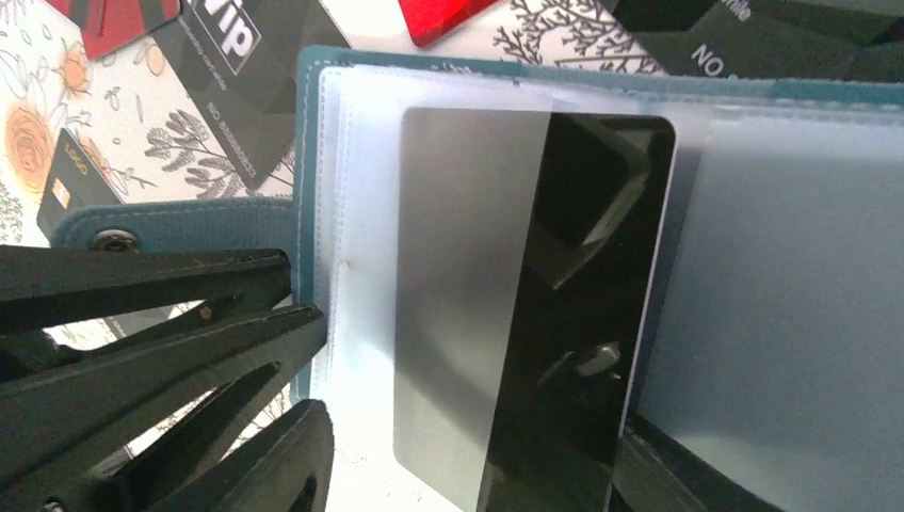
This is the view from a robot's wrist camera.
**Question:** If the black VIP card located at (x=233, y=42) should be pushed toward the red card located at (x=424, y=31), do the fingers go on its left or right side in the camera image?
**Answer:** left

**Question:** Coming at the red card located at (x=424, y=31) from the same side as the black VIP card located at (x=233, y=42): is that the left or right in the camera image?
**Answer:** left

